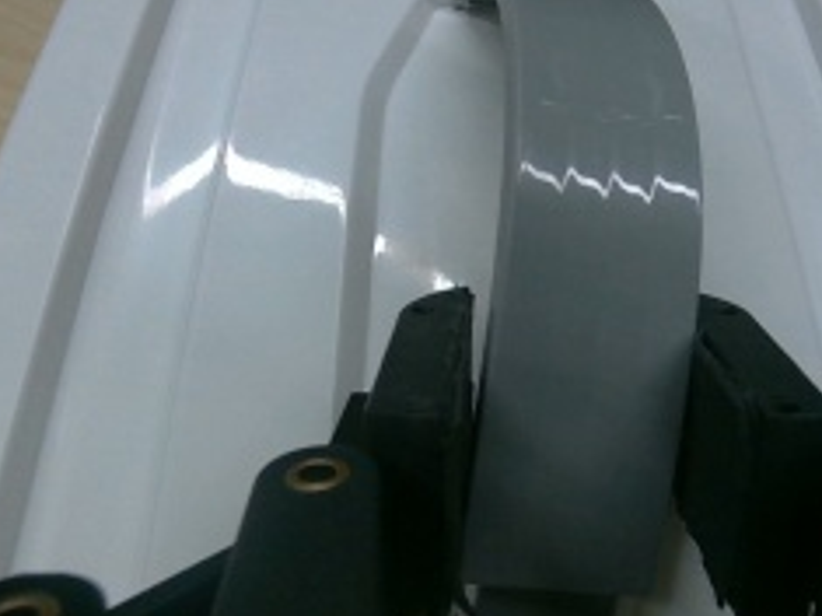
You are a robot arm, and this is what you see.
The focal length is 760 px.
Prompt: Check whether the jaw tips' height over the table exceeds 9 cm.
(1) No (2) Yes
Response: (2) Yes

